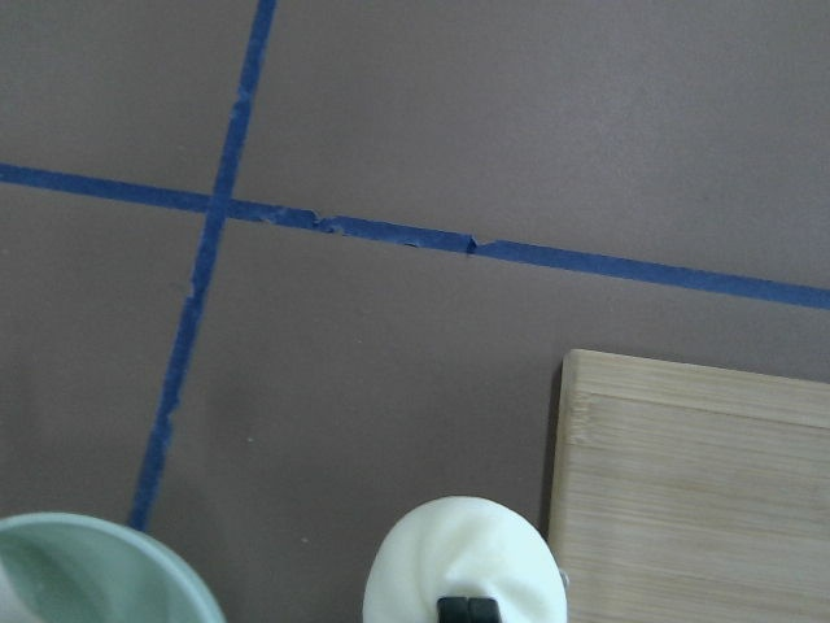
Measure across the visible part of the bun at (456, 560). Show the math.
Real size ≈ 5.4 cm
Opposite edges: (375, 560), (554, 560)
Size in pixels = 554 - 375 = 179 px
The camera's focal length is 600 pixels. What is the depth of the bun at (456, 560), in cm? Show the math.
Depth = focal length * real size / size in pixels = 600 * 5.4 / 179 = 18.1 cm
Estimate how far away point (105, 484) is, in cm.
27.1
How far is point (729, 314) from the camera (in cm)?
28.6
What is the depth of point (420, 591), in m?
0.173
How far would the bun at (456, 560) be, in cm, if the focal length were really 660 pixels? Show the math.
Depth = focal length * real size / size in pixels = 660 * 5.4 / 179 = 19.9 cm
